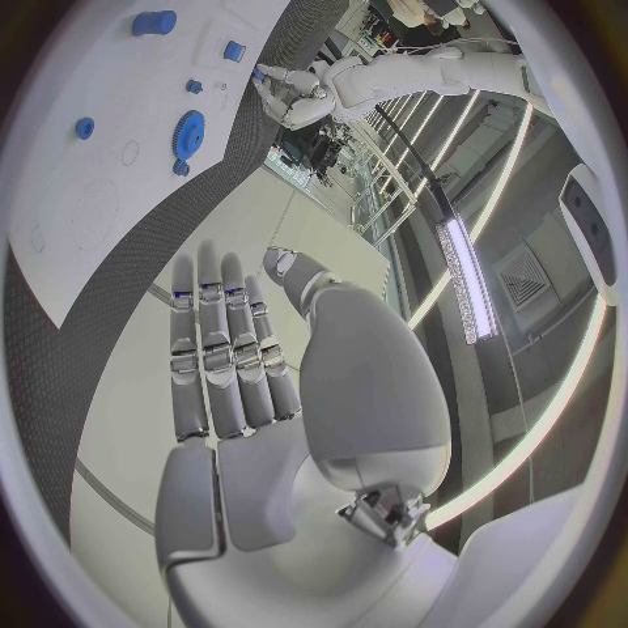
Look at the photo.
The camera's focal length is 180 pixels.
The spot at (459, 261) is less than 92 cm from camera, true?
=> yes
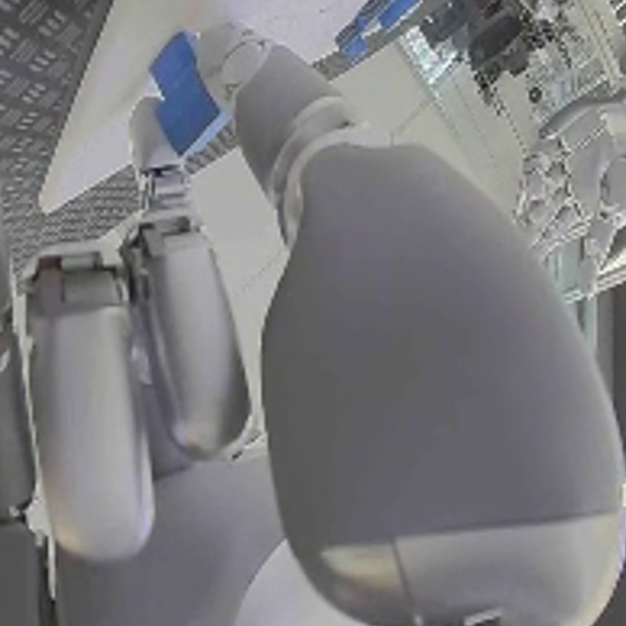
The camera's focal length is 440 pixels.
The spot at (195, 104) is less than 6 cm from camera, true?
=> no
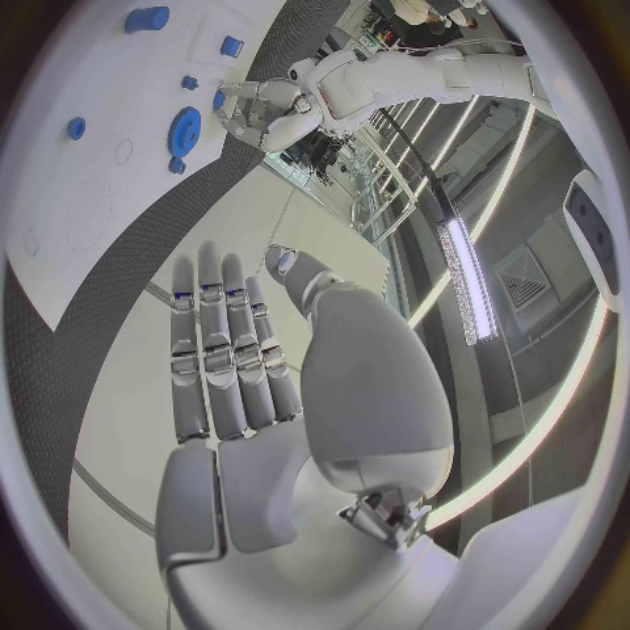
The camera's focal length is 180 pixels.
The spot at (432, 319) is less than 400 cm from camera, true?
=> yes
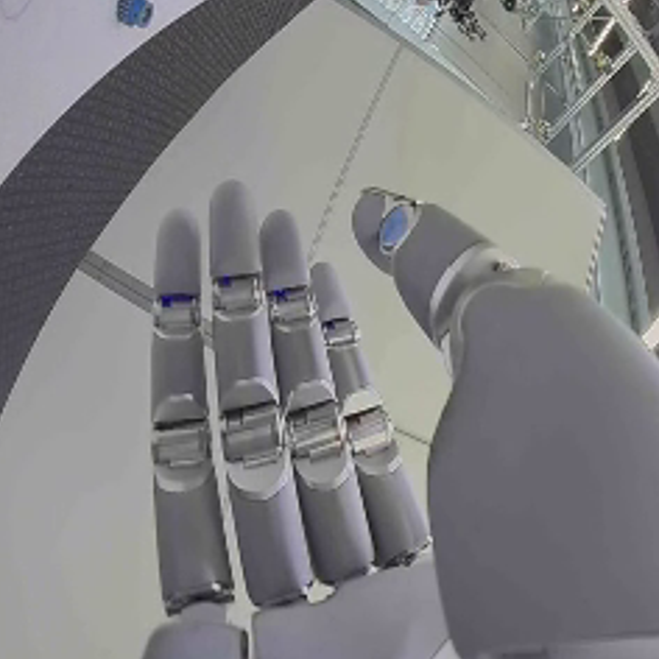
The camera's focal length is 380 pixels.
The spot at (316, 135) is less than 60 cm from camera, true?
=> no
